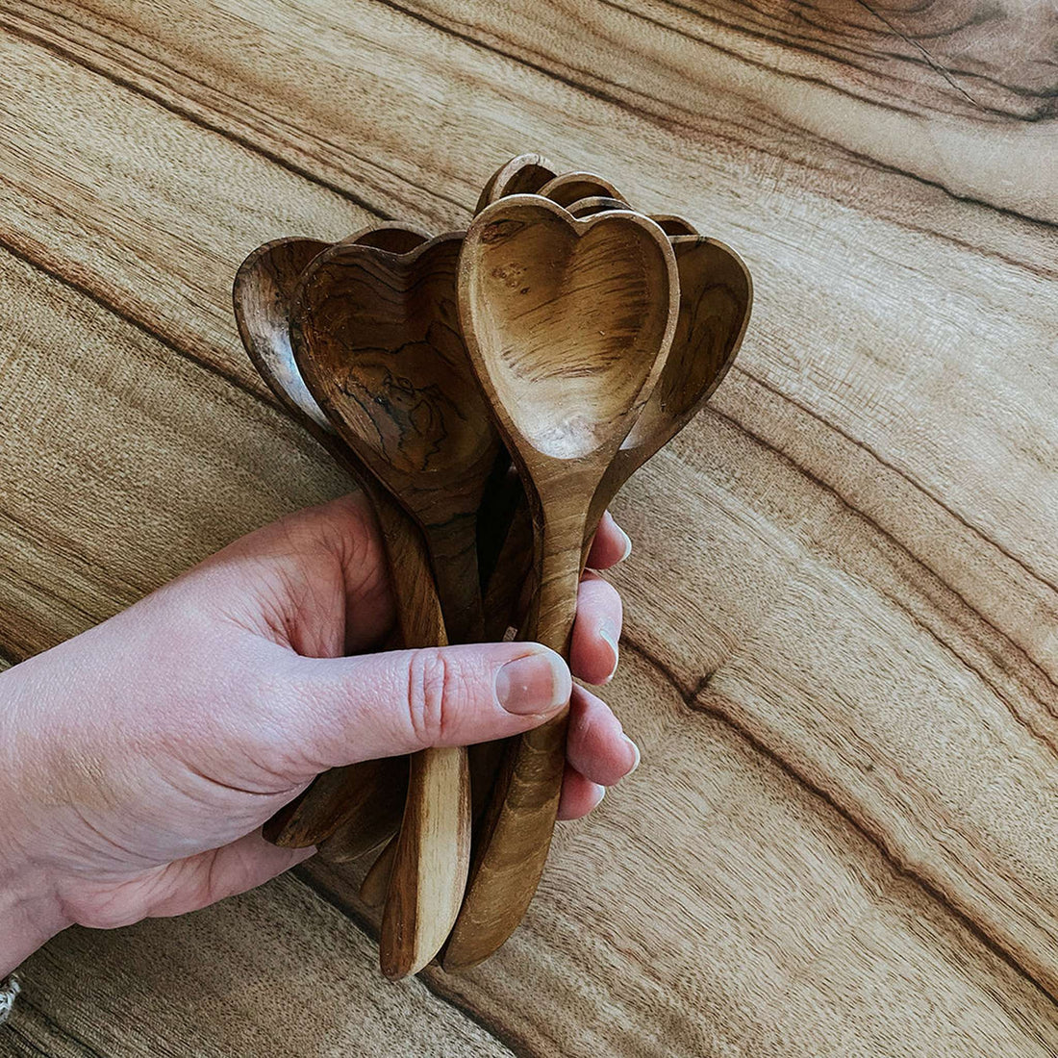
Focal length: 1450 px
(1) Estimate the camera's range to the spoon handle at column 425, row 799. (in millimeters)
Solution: 301 millimeters
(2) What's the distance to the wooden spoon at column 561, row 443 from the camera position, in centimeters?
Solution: 30.0 centimeters
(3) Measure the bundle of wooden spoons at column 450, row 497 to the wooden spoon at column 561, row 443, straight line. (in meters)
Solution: 0.031 meters
